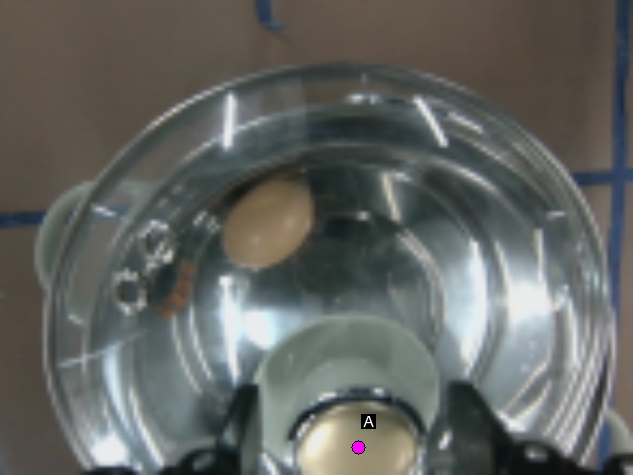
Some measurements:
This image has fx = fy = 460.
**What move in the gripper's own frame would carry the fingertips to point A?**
right 0.0 cm; down 0.4 cm; back 1.9 cm

